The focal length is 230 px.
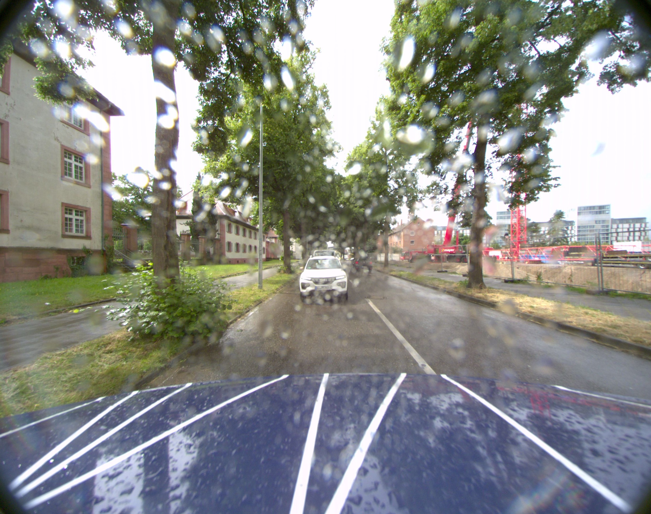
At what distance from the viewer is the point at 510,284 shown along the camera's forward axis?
1063cm

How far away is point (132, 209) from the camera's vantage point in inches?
1438

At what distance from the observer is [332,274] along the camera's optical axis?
25.5 ft

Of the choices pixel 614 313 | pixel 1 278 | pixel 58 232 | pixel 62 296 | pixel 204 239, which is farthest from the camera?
pixel 204 239

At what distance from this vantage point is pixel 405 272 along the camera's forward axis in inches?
728

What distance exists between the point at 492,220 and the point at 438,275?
616 cm

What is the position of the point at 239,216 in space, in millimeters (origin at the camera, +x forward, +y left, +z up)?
(41694, 15833, 7759)

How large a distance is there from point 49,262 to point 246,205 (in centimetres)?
1104

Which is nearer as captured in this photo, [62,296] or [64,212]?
[62,296]

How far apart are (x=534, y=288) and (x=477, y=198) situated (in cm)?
484

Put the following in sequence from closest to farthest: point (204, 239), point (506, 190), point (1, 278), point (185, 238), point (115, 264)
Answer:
point (506, 190)
point (1, 278)
point (115, 264)
point (185, 238)
point (204, 239)

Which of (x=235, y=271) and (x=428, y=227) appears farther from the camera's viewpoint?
(x=428, y=227)

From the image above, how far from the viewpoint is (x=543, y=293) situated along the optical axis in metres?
8.64

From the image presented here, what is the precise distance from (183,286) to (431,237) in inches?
2836

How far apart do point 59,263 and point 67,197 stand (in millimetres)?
3864

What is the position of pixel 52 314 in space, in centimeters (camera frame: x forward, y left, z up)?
(544, 653, -130)

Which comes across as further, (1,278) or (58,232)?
(58,232)

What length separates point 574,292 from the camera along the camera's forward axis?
27.5ft

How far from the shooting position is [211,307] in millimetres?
4163

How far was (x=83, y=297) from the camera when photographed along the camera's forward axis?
738 cm

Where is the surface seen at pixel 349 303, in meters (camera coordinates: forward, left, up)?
(7.66, -0.75, -1.46)

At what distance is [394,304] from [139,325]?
6.45 m

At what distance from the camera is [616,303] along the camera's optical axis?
6.59m
